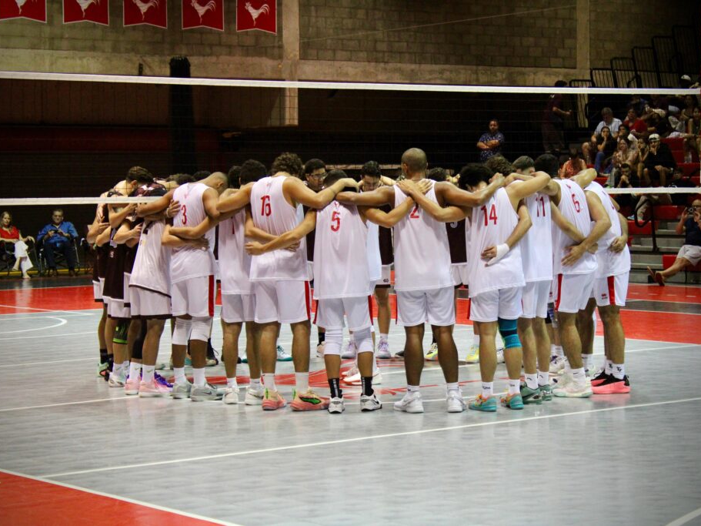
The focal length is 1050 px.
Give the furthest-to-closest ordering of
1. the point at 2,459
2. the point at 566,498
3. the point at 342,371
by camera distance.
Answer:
the point at 342,371 → the point at 2,459 → the point at 566,498

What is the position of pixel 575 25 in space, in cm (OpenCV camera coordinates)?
(606, -641, 2839)

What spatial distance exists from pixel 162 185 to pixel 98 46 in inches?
585

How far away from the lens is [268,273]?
8454 mm

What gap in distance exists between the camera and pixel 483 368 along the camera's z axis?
8215mm

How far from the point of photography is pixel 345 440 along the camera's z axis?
7289mm

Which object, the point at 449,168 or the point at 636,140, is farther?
the point at 449,168

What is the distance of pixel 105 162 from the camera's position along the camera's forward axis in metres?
25.3

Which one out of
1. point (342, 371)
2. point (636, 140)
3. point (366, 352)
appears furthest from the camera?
point (636, 140)

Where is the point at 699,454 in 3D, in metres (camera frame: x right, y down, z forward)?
(2.23, 1.23, 6.75)

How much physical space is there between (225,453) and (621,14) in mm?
24854

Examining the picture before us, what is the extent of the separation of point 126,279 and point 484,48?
1982 cm

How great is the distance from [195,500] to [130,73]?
19.4 meters

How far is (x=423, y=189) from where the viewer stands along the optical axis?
8139 millimetres

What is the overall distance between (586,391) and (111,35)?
17934 millimetres

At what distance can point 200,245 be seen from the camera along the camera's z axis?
8.99 meters

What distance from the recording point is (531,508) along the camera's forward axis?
18.1 ft

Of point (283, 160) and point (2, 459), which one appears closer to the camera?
point (2, 459)

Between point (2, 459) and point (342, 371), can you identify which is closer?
point (2, 459)

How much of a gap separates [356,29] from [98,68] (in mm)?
6542

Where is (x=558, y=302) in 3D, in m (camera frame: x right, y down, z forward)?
(1.76, 0.33, 8.91)

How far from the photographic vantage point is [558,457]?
21.9 ft

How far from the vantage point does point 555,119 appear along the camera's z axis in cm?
2416
